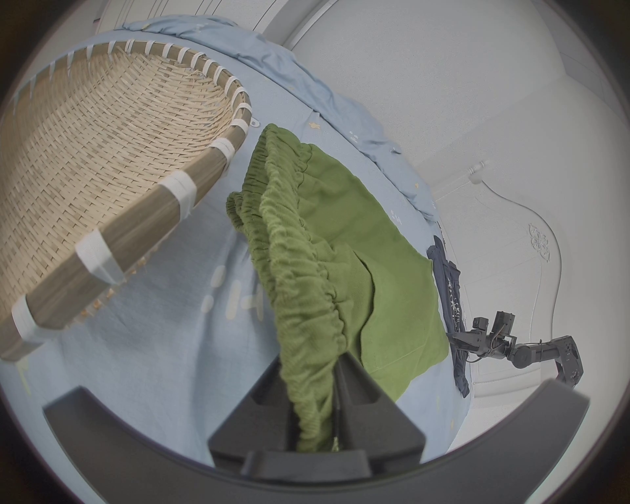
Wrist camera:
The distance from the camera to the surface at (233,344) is 10 centimetres.
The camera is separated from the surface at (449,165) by 113 centimetres.
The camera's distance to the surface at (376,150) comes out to 50 centimetres.
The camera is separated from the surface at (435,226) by 86 centimetres.
